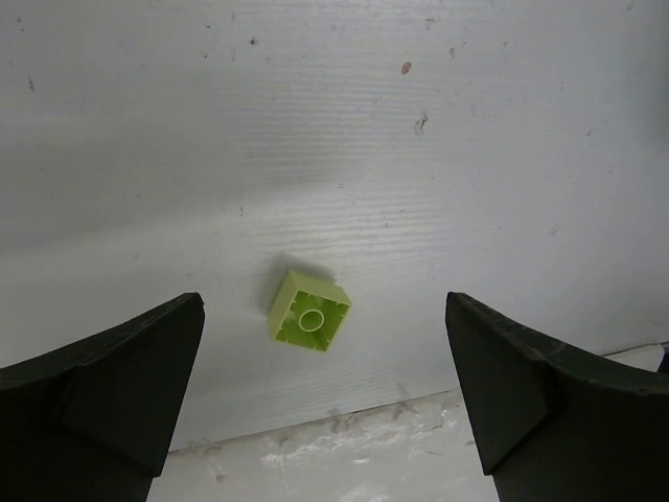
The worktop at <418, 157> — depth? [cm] The camera is 21.0 cm from the worktop at <418, 157>.
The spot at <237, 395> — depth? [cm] The camera is 23.5 cm from the spot at <237, 395>.
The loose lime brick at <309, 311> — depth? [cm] The camera is 20.2 cm from the loose lime brick at <309, 311>.
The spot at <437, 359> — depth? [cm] The camera is 27.2 cm from the spot at <437, 359>.
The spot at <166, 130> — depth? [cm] The camera is 17.1 cm from the spot at <166, 130>.
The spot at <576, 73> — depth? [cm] The camera is 21.8 cm from the spot at <576, 73>.
